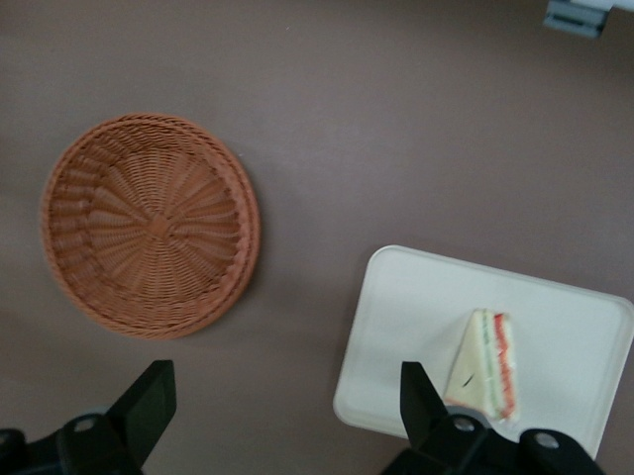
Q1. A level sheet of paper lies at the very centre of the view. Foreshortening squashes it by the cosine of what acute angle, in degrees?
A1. 5°

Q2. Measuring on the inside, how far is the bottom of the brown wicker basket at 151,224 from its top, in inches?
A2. 1.8 in

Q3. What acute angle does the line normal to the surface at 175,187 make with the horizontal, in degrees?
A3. 90°

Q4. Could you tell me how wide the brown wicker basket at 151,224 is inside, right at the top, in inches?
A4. 10.7 in

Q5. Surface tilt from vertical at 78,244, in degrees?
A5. 36°

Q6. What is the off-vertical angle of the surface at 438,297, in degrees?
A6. 90°

